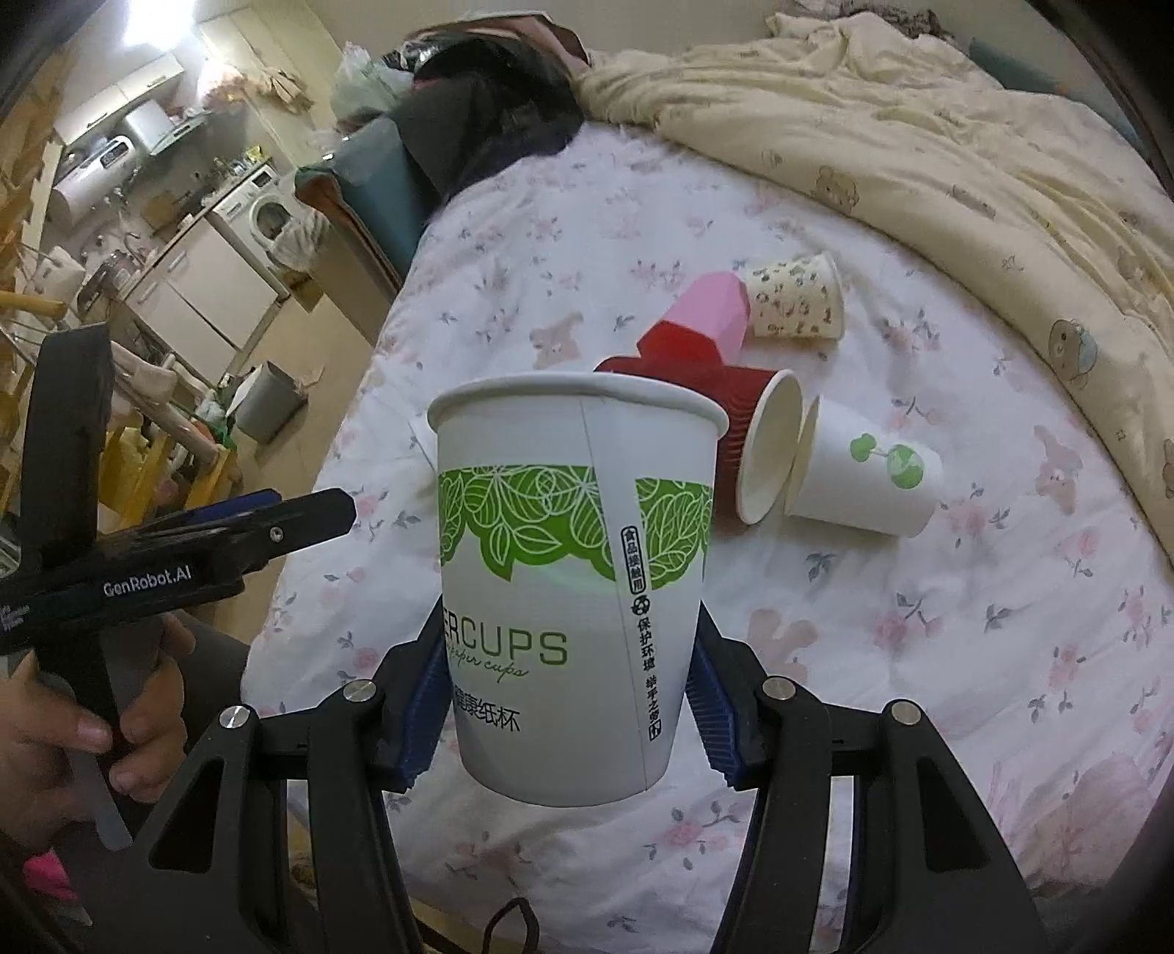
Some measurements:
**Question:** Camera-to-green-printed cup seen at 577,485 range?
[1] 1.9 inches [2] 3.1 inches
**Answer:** [2] 3.1 inches

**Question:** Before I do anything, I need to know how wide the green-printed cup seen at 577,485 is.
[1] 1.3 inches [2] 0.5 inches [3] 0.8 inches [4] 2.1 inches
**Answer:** [4] 2.1 inches

